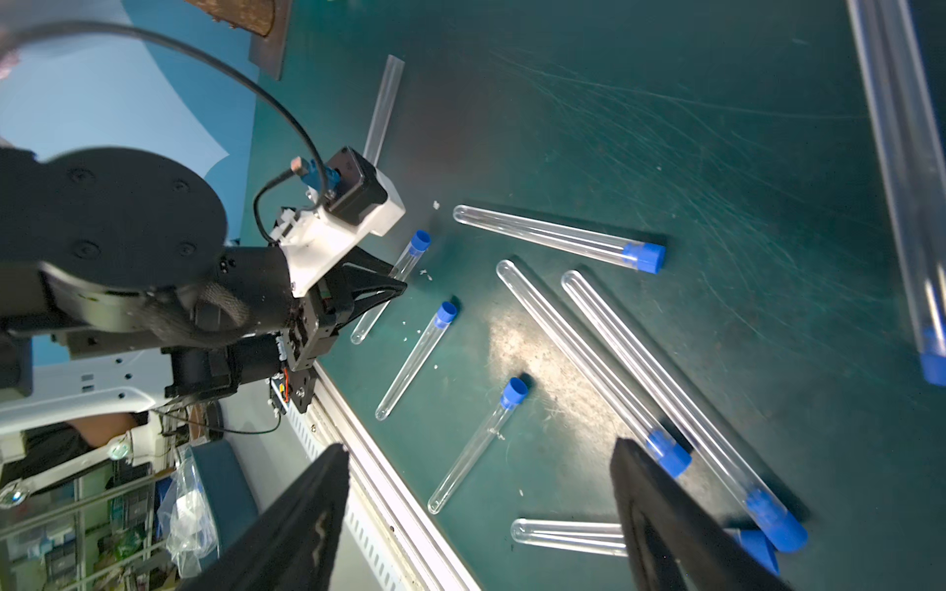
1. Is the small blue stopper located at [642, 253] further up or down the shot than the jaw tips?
up
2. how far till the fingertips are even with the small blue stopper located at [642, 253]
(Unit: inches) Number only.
4
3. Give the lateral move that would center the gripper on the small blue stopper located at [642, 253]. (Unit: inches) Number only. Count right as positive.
+4
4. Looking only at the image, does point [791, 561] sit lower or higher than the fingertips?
lower
